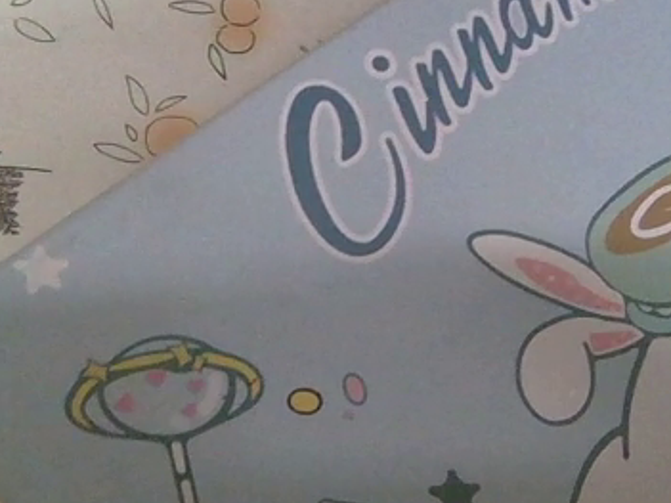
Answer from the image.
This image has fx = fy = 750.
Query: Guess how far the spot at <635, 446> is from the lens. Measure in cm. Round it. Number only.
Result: 9
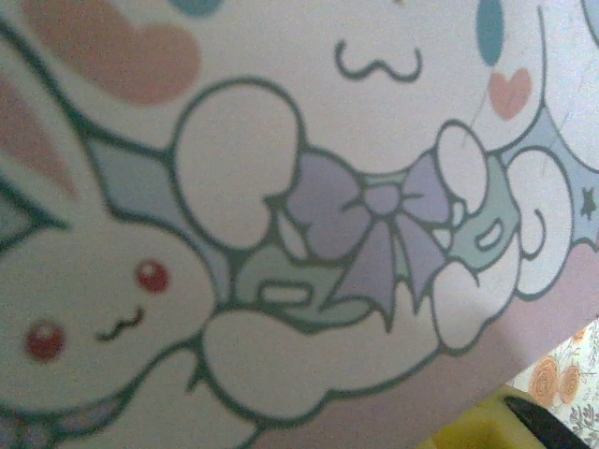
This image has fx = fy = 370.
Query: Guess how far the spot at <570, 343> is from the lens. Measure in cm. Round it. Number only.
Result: 24
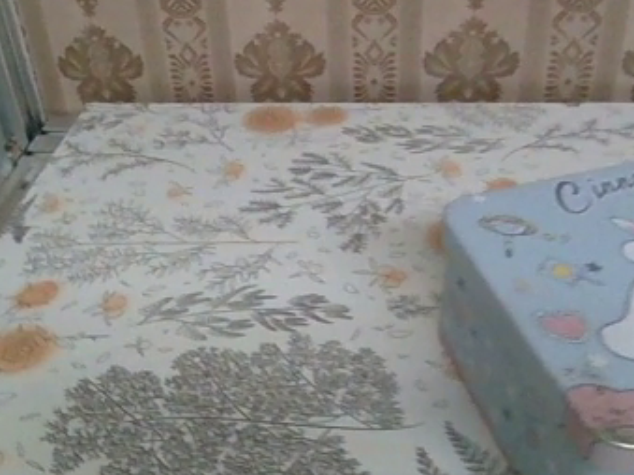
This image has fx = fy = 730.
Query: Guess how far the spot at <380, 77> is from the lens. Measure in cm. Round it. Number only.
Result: 54
